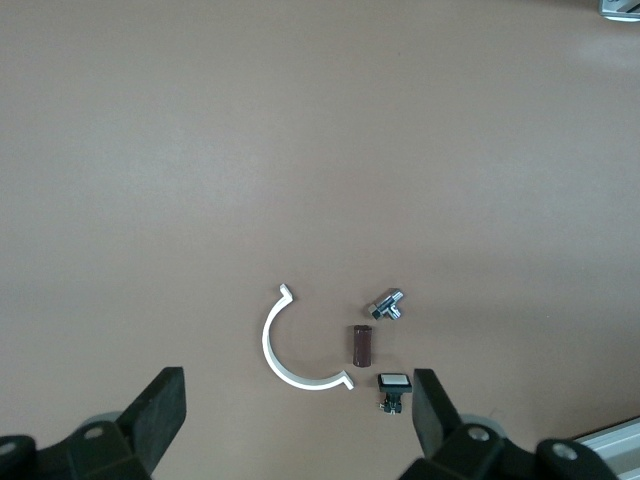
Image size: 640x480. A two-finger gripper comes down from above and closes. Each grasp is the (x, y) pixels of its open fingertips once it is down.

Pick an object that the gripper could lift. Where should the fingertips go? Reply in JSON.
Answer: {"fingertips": [[378, 293], [399, 320]]}

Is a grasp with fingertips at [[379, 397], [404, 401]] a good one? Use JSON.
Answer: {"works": true}

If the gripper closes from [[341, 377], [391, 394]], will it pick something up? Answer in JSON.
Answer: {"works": false, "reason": "finger_hits_object"}

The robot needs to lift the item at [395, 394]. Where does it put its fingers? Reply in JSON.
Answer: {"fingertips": [[371, 388], [406, 394]]}

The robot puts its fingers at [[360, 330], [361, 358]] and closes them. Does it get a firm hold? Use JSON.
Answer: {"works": false, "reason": "too_narrow"}

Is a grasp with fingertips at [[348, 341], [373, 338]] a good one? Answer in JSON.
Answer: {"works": true}

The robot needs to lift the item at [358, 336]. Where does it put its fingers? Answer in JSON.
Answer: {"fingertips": [[346, 344], [375, 345]]}

